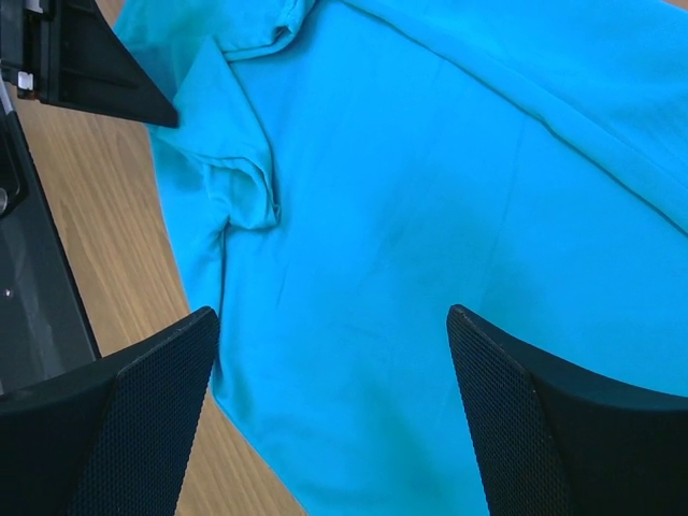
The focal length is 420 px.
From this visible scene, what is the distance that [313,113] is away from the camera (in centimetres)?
30.3

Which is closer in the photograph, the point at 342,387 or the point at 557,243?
the point at 557,243

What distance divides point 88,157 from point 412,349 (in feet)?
1.177

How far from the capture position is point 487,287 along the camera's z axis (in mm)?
243

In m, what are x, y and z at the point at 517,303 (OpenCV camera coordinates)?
(0.096, 0.024, 0.236)

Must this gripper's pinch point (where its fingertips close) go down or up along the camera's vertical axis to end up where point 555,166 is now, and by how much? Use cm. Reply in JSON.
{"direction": "up", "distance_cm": 7.3}

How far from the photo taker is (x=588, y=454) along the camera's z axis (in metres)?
0.063

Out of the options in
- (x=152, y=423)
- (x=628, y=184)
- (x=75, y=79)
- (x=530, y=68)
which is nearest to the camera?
(x=152, y=423)

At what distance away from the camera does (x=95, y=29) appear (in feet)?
0.898

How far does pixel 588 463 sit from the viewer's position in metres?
0.063

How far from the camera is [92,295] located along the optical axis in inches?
14.94

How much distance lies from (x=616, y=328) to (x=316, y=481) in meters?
0.199

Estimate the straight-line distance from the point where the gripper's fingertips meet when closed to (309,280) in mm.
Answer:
143

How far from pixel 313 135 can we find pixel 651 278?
8.77 inches

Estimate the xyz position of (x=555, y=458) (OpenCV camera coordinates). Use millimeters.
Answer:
(37, 35, 73)

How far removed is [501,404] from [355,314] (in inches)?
6.96

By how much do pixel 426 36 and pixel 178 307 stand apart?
0.886 ft

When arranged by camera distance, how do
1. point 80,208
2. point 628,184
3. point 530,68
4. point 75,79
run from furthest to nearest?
point 80,208 > point 75,79 > point 530,68 > point 628,184

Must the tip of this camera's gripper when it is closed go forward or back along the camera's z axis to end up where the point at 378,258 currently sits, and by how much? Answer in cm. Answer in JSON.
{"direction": "forward", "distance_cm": 12.3}

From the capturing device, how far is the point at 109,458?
0.083m

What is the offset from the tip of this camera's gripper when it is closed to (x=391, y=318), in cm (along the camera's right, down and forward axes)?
(3.4, 1.7, 11.5)

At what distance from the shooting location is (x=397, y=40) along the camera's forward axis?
28.4 centimetres

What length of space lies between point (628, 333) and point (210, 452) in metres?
0.284

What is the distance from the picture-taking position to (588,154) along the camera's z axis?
22.9 centimetres

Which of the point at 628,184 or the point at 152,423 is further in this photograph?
the point at 628,184

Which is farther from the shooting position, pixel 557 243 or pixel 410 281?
pixel 410 281

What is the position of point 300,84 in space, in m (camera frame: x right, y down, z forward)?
(-0.034, -0.130, 0.311)
